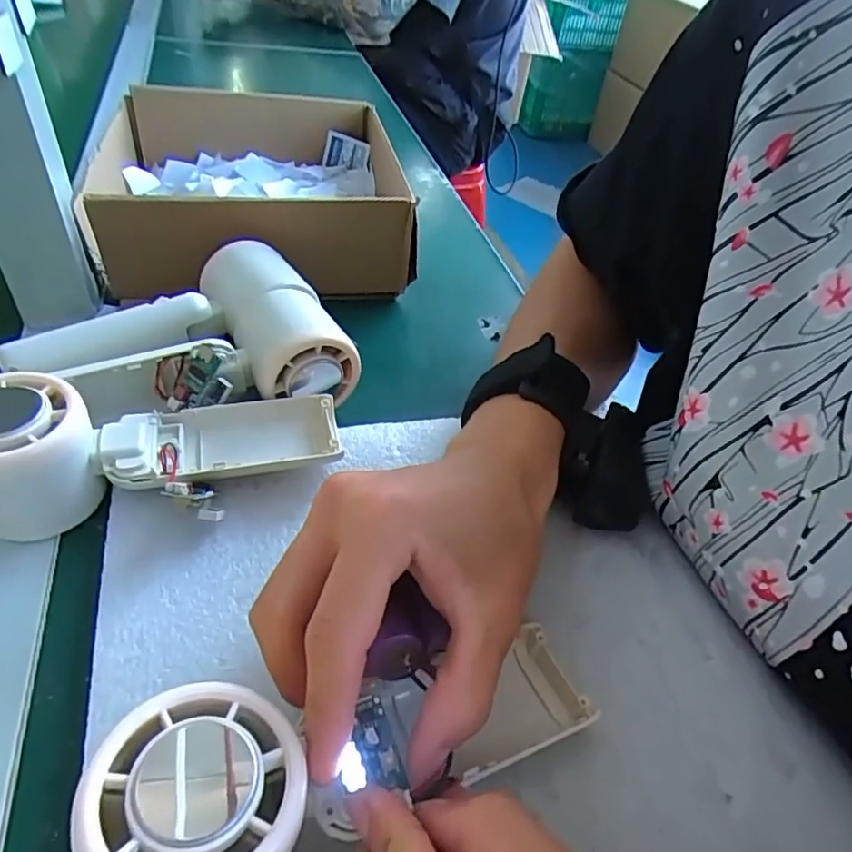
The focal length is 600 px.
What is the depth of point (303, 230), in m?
0.42
